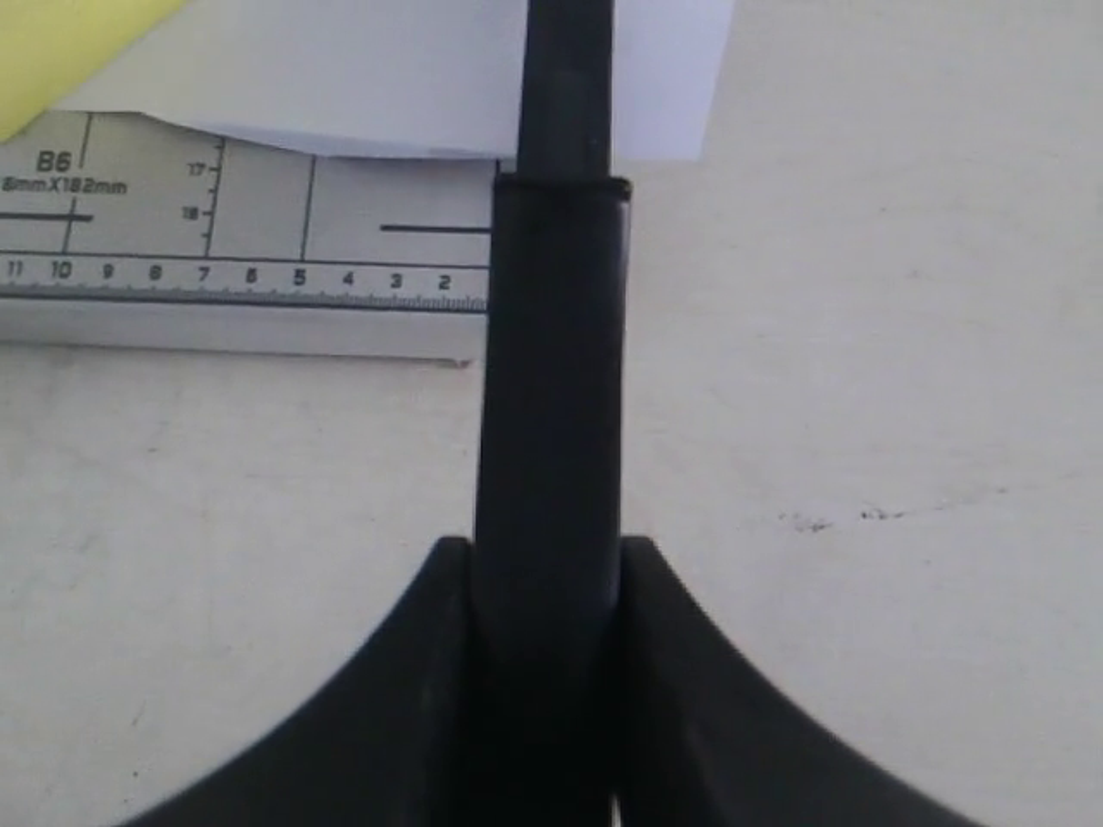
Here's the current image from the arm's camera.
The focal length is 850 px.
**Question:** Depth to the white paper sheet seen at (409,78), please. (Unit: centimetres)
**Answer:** 19.0 centimetres

